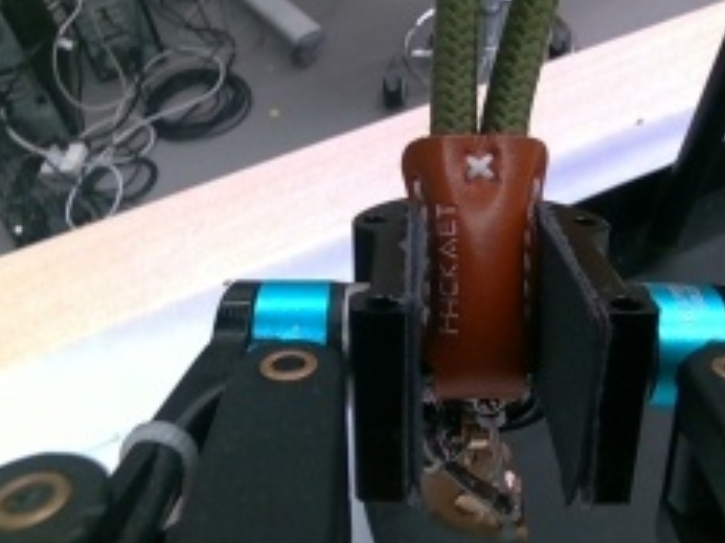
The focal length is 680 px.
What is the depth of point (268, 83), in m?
1.50
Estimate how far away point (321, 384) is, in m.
0.07
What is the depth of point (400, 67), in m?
1.45
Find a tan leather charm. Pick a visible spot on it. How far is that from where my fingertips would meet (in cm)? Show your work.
Where the fingertips would meet: pixel (466, 274), depth ≈ 11.4 cm
Tan leather charm: pixel (475, 174), depth ≈ 8.4 cm
Forward = object depth - fingertip depth = 8.4 - 11.4 = -3.0 cm
Right of the fingertips ≈ -0.1 cm
Down from the fingertips ≈ -1.4 cm
Straight-line distance = √(forward² + right² + down²) = √((-3.0)² + (-0.1)² + (-1.4)²) = 3.3 cm
